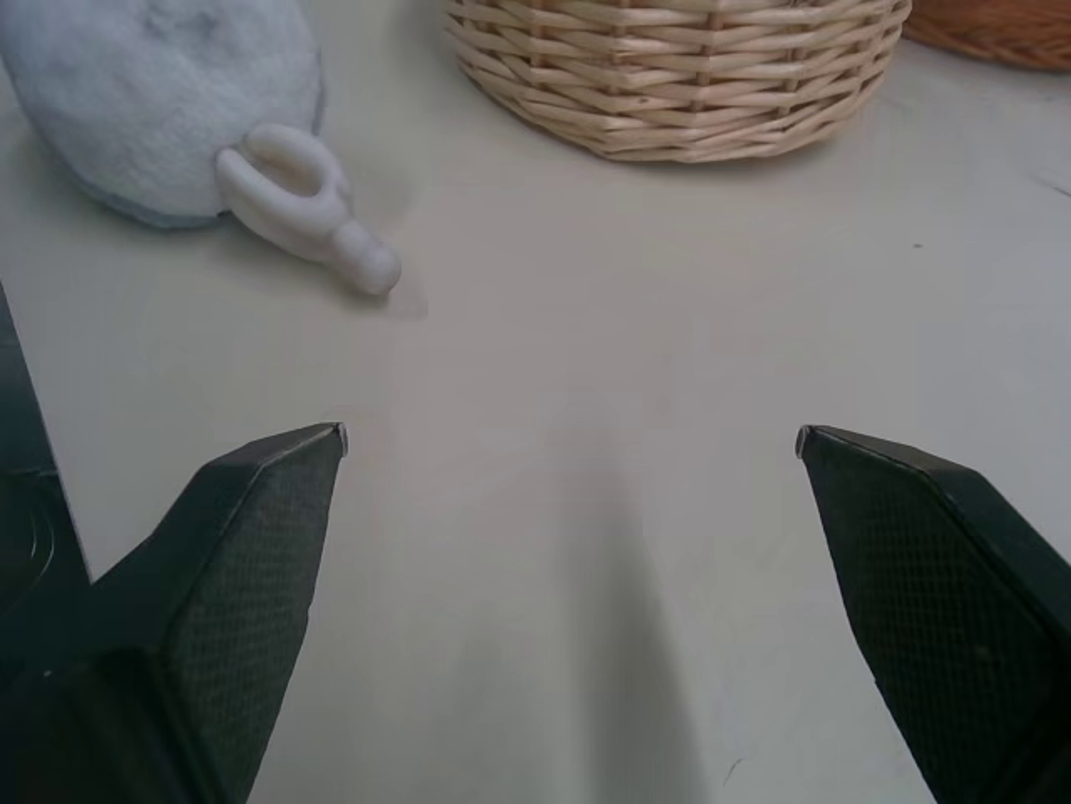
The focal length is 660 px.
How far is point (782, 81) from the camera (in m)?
0.232
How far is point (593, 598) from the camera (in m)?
0.138
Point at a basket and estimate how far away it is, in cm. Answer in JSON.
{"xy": [633, 79], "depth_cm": 22.8}
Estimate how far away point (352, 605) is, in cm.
12.8
